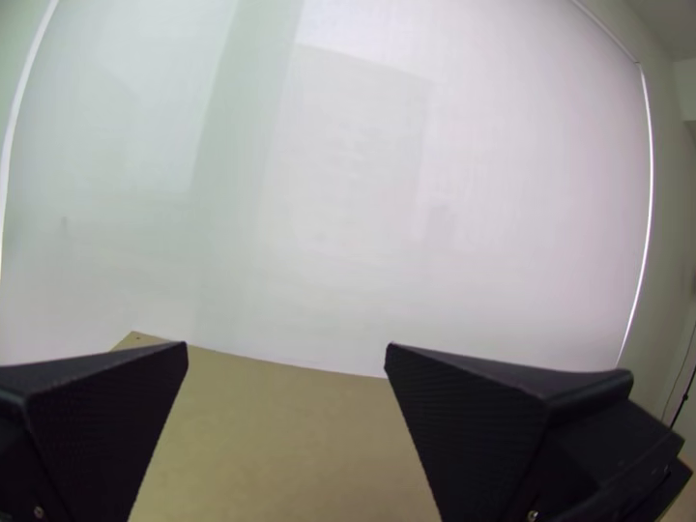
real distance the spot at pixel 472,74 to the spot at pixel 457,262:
40 centimetres
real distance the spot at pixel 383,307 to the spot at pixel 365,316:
4 centimetres
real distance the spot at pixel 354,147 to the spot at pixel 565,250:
59 centimetres
